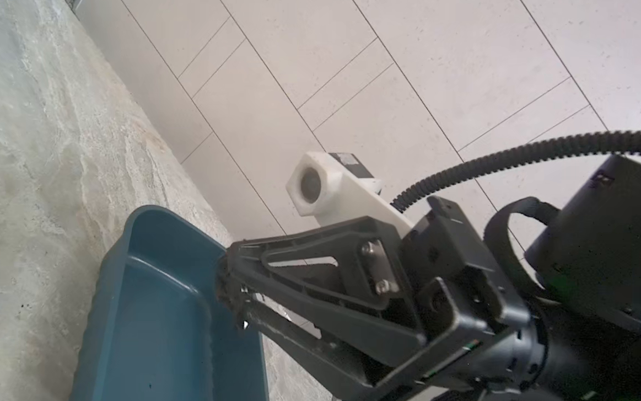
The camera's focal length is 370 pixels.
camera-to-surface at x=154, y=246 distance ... 35 centimeters
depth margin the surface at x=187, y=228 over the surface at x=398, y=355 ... 19 centimeters
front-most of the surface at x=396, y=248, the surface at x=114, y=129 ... the surface at x=396, y=248
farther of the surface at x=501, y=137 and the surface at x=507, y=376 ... the surface at x=501, y=137
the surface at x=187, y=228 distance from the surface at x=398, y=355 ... 26 centimeters
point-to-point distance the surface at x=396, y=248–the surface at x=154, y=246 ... 26 centimeters
